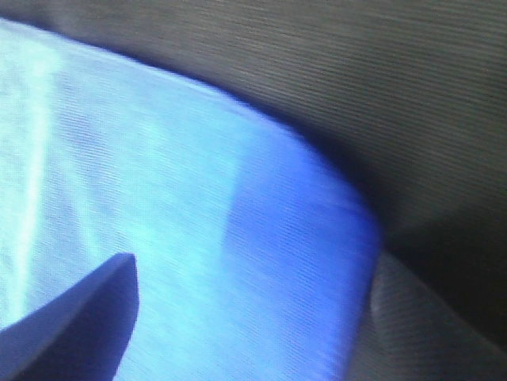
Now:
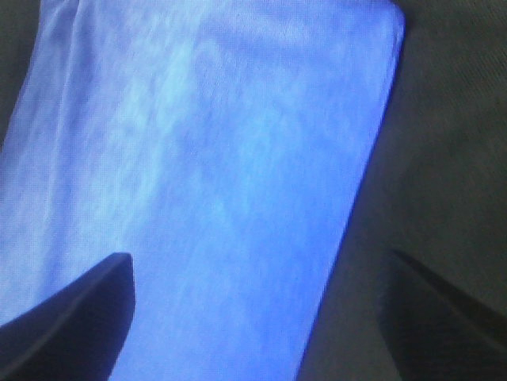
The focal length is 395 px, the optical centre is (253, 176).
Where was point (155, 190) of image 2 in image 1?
[60, 125]
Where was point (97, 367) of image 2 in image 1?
on the gripper
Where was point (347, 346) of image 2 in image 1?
out of view
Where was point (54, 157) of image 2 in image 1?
out of view
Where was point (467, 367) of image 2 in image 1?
on the gripper
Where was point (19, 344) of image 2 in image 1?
on the gripper
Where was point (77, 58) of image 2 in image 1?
out of view
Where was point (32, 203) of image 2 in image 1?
out of view
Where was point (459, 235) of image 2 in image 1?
out of view
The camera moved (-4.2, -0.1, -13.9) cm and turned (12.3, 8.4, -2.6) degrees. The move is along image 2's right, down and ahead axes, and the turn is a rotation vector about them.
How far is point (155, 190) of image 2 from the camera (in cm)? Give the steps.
Same point in image 1: (60, 125)
Lens distortion: small
Without the rotation = (60, 125) rotated by (-12.3, -8.4, 2.6) degrees = (-15, 199)
Shift in x = -15 - 155 = -170 px
Pixels from centre = -15 - 253 = -268 px
Depth = (focal length * move right - pixels from centre * move ahead) / shift = (395 * (-4.2) - (-268) * (-13.9)) / (-170) = (-1659 - 3725.2) / (-170) = -5384.2 / (-170) = 31.7 cm
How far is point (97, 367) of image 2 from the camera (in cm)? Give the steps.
Same point in image 1: it moves with the camera, so can't triangulate
Depth: about 9.5 cm
